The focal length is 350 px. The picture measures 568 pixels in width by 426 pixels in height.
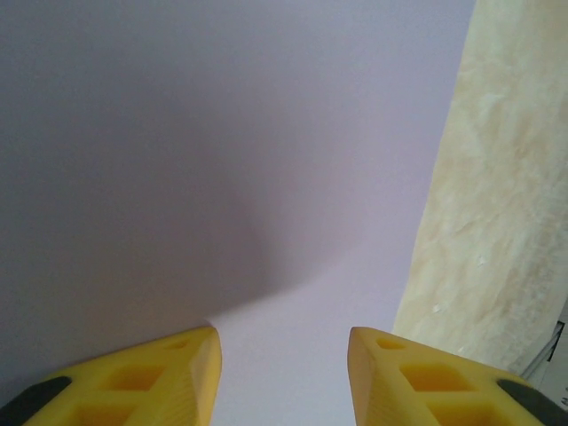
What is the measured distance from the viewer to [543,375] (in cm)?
62.7

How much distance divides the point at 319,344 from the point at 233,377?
3.7cm

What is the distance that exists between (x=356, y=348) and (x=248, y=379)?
0.131 feet

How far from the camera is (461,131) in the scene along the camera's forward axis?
14.8 centimetres

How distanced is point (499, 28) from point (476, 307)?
17.6 centimetres

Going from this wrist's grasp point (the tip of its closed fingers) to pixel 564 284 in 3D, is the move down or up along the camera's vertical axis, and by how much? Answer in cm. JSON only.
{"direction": "down", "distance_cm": 5.9}

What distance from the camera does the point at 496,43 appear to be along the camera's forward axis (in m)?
0.145

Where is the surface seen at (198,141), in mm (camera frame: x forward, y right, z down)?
(73, -17, -16)

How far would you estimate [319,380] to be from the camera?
5.22 inches

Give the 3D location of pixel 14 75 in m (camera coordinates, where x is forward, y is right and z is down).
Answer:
(0.052, -0.040, -0.021)

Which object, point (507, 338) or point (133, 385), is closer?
point (133, 385)

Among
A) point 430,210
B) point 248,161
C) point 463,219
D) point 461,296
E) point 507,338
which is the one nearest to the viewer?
point 248,161

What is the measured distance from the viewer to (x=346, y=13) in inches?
3.48

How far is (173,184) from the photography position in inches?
2.83

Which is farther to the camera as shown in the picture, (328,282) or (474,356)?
(474,356)

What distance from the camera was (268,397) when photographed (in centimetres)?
11.5

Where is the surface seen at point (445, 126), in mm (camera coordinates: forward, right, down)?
(138, 67, -36)

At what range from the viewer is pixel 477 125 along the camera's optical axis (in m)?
0.157

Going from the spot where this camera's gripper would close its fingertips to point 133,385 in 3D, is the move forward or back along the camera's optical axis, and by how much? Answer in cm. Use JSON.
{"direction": "back", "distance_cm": 2.1}

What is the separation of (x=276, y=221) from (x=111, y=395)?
0.053 meters

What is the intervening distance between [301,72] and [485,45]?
10.2 cm

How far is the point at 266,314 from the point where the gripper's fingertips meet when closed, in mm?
11

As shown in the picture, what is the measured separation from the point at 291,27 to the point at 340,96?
0.024 metres

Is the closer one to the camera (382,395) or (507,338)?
(382,395)

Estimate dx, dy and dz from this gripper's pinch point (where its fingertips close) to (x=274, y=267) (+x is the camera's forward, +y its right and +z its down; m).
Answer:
(0.005, -0.002, -0.020)

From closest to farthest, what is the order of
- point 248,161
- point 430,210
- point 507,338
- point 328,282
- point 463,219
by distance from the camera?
point 248,161, point 328,282, point 430,210, point 463,219, point 507,338

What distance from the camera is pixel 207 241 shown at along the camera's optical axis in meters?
0.081
